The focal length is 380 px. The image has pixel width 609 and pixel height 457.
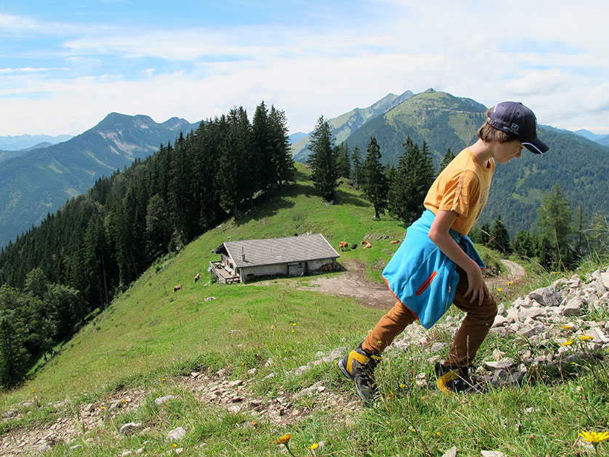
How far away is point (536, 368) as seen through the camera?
3.37 metres

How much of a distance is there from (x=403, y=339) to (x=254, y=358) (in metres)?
2.33

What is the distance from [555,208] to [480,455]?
43693 mm

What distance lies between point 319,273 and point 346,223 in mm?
12113

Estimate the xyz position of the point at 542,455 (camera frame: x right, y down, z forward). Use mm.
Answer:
(1410, 1341, 2227)

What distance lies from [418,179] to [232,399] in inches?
1762

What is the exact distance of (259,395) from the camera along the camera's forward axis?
4.66m

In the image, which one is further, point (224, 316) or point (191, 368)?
point (224, 316)

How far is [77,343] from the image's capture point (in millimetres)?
46437

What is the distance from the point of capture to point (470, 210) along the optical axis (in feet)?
10.5

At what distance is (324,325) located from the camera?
988cm

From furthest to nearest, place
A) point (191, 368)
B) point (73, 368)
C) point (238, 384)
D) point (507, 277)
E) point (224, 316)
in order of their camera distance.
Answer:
point (224, 316) > point (73, 368) > point (507, 277) > point (191, 368) > point (238, 384)

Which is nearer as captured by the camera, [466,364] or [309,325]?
[466,364]

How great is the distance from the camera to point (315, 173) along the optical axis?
5583cm

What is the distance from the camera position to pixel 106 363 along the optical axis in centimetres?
1443

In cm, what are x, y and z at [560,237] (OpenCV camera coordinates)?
(2367, 81, 3481)

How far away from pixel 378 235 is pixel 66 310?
53.9 metres

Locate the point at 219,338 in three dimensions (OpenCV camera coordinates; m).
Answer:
(-2.25, 2.92, 10.02)

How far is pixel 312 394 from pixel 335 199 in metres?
51.5

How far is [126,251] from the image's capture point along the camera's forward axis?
65.0 metres

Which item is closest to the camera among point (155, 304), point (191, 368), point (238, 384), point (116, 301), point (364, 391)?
point (364, 391)

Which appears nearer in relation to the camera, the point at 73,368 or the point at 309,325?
the point at 309,325

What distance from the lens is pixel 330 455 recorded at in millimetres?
2800
